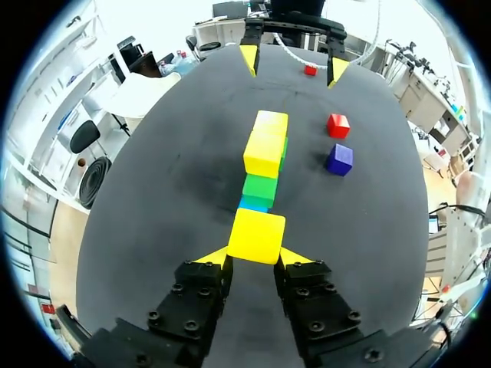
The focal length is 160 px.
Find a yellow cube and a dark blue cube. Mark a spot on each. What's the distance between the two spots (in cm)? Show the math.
Yellow cube: at (257, 235), depth ≈ 9.4 cm
Dark blue cube: at (339, 159), depth ≈ 19.8 cm
Offset in the image plane ≈ 13.5 cm
Depth offset = 19.8 − 9.4 = 10.4 cm
Total distance = √(offset in the image plane² + depth offset²) = √(13.5² + 10.4²) = 17.0 cm
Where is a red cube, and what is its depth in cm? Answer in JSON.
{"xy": [337, 125], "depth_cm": 22.6}
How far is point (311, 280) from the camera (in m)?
0.07
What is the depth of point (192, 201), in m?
0.22
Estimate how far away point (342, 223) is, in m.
0.19
